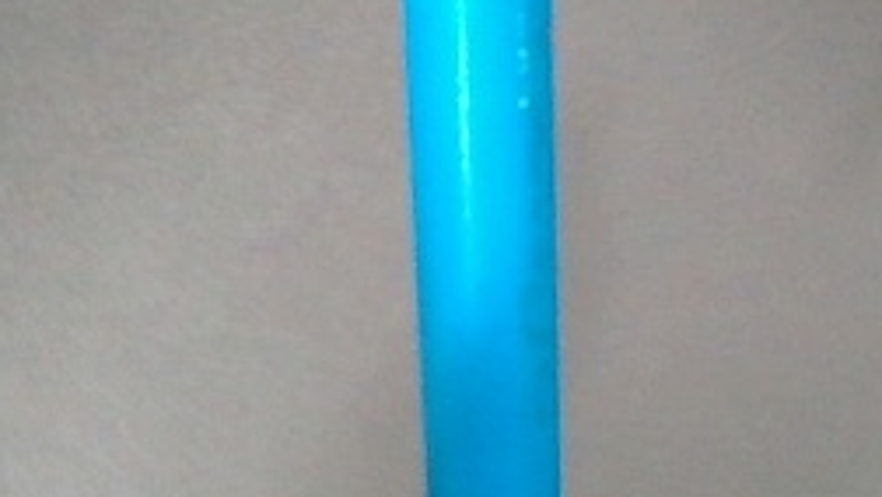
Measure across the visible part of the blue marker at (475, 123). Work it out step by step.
Actual size ≈ 1.4 cm
Endpoints: (409, 125), (549, 122)
Size in pixels = √((549 − 409)² + (125 − 122)²) = 140 px
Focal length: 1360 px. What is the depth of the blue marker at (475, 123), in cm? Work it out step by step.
Distance from the camera = focal length × actual size / size in pixels = 1360 × 1.4 / 140 = 13.6 cm
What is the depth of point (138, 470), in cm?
34.5
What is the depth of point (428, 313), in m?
0.141
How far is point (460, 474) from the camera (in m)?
0.142
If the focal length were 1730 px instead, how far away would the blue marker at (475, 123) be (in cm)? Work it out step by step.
Distance from the camera = focal length × actual size / size in pixels = 1730 × 1.4 / 140 = 17.3 cm
